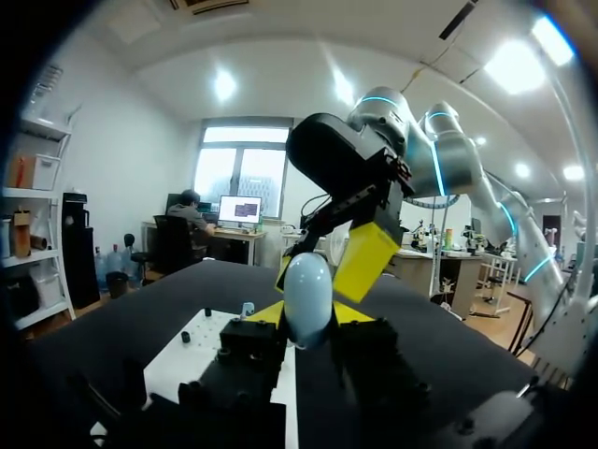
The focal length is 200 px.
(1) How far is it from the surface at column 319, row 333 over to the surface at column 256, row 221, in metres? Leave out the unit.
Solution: 2.29
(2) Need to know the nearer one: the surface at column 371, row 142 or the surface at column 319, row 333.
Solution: surface at column 319, row 333
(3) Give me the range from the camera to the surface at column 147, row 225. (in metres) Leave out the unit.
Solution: 1.85
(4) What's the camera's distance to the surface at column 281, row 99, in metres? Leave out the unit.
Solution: 2.15
